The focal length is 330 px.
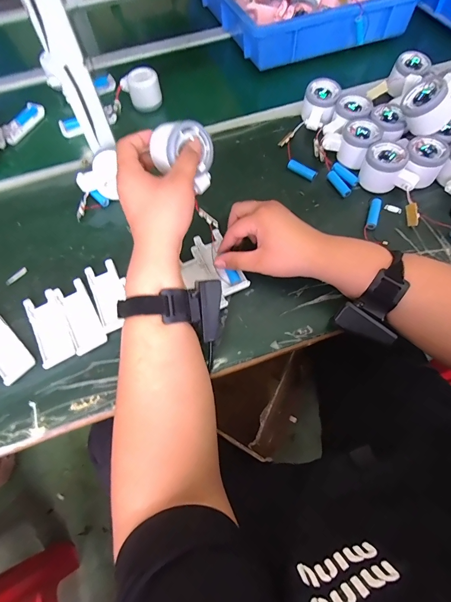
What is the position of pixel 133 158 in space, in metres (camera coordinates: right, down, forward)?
(-0.099, -0.152, 0.352)

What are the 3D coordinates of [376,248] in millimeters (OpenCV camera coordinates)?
(176, -61, 383)

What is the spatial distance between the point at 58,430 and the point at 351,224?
469mm

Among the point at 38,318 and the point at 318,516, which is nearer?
the point at 318,516

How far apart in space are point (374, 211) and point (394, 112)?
17.5cm

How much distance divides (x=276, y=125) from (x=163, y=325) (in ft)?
1.46

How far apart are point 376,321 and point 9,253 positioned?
0.52m

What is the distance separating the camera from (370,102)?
533 millimetres

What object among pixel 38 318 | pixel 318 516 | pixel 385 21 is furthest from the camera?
pixel 385 21

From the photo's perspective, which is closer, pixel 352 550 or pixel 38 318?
pixel 352 550

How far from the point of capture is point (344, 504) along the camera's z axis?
1.037 feet

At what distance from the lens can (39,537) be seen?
89.4cm

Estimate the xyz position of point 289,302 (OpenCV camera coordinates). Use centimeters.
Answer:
(8.4, 0.2, 43.1)

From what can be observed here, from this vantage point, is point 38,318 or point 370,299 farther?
point 38,318

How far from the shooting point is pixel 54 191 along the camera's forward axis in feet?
1.77

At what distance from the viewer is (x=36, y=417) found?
376 millimetres

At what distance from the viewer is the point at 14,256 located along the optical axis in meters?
0.49

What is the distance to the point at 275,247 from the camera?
0.40 meters

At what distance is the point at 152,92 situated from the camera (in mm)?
620

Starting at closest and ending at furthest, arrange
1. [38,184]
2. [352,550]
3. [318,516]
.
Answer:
[352,550] → [318,516] → [38,184]

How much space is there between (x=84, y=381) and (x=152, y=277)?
0.545 feet

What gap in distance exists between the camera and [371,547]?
24.8 centimetres

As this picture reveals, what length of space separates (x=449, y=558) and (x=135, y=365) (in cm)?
28.1
